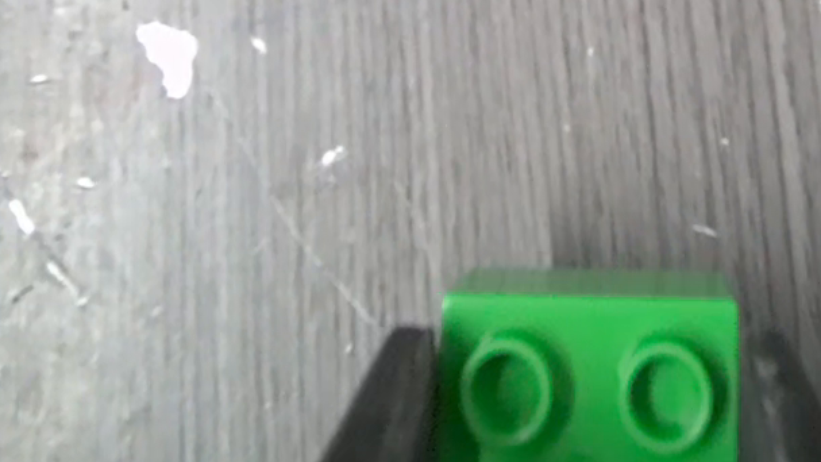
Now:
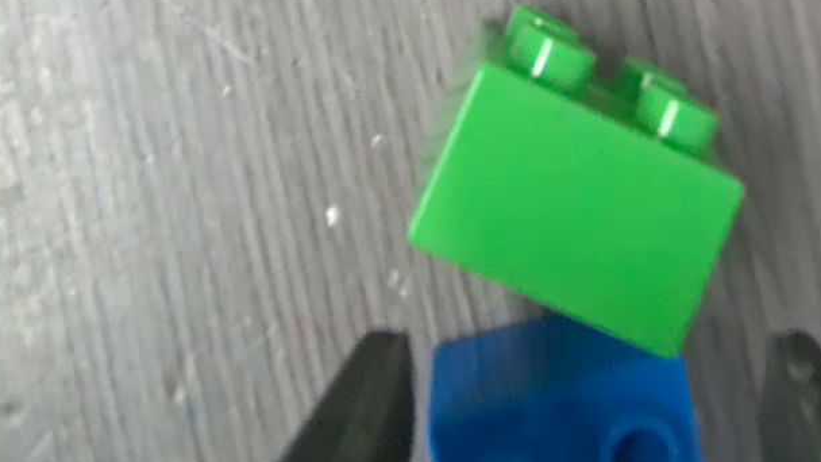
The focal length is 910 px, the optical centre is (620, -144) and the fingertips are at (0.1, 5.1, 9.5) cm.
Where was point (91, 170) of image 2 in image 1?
[214, 406]
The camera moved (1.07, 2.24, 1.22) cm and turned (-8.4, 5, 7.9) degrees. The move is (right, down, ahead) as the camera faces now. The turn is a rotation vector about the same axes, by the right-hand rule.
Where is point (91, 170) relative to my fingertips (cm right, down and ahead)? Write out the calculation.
In image 1: (214, 406)
Lens distortion: small, but non-square pixels can throw off triangulation
Depth ≈ 12.0 cm
Right of the camera ≈ -7.0 cm
Down from the camera ≈ 3.9 cm
From the fingertips = (right, down, depth) - fingertips = (-7.0, 3.9, 12.0) - (0.1, 5.1, 9.5) = (-7.1, -1.2, 2.5) cm
Between the fingers? no
